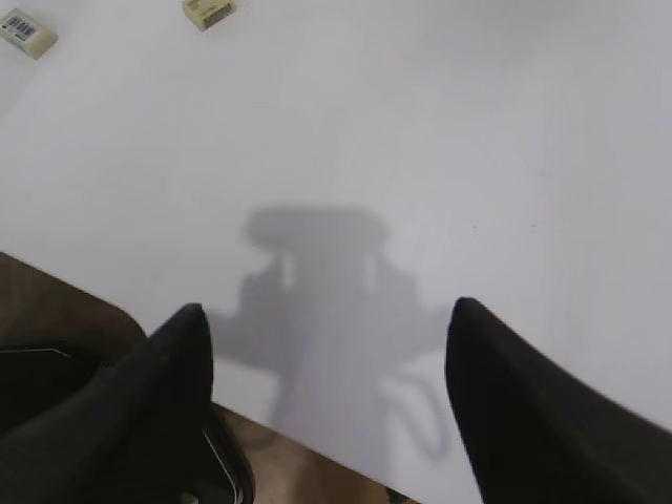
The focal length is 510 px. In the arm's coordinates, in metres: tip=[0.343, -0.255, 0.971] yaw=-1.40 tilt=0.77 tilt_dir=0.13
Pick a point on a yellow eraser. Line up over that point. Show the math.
Yellow eraser: at (19, 28)
Spot straight below the gripper: (312, 386)
Offset right in the picture ≈ -0.197 m
Offset up in the picture ≈ 0.232 m
Picture right, in the arm's axes = (cos(yaw), sin(yaw)) = (cos(-1.40), sin(-1.40)) = (0.170, -0.985)
Picture up, in the arm's axes = (-sin(yaw), cos(yaw)) = (0.985, 0.170)
Move = offset right × picture right + offset up × picture up = -0.197 × (0.170, -0.985) + 0.232 × (0.985, 0.170) = (0.195, 0.233) m
Target = tip + move = (0.343, -0.255) + (0.195, 0.233) = (0.538, -0.022) m
Length of the move = √(0.195² + 0.233²) = 0.304 m
Lined up already (within 0.02 m)? 0.304 ≥ 0.02, so no
